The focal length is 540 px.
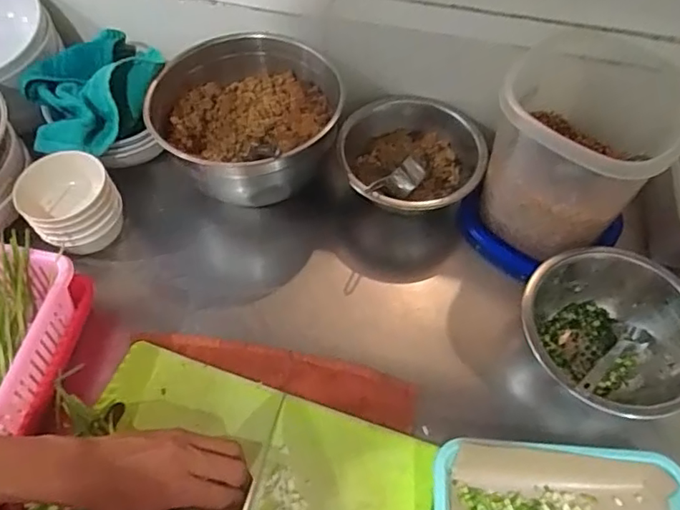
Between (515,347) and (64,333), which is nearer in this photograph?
(64,333)

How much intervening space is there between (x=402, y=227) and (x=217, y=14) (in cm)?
34.2

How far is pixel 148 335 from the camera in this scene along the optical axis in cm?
57.1

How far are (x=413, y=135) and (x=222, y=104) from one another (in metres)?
0.25

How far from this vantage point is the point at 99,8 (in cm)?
69.2

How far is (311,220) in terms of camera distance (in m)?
0.69

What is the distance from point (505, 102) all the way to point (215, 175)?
300 millimetres

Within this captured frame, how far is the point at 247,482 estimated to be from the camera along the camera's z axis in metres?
0.43

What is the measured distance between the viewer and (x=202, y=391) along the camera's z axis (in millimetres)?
533

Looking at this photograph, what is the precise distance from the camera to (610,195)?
1.666ft

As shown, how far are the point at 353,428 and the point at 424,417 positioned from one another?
0.07 m

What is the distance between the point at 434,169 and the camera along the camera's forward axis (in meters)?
0.67

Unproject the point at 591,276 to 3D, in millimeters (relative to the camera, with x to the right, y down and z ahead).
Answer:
(262, 22, 563)

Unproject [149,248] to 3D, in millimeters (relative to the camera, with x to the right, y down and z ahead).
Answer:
(-229, -8, 649)

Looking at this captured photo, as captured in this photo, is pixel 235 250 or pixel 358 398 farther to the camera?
pixel 235 250

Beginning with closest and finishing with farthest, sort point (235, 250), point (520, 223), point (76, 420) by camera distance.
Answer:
1. point (76, 420)
2. point (520, 223)
3. point (235, 250)

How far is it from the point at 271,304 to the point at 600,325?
35.8 cm

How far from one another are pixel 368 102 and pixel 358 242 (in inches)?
6.84

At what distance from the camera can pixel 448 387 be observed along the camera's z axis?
0.55 meters

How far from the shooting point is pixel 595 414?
55.3cm

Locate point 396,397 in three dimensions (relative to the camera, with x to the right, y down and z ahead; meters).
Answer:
(0.056, 0.142, 0.537)

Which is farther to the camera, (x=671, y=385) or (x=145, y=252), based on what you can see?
(x=145, y=252)

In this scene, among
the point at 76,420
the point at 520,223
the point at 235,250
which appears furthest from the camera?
the point at 235,250
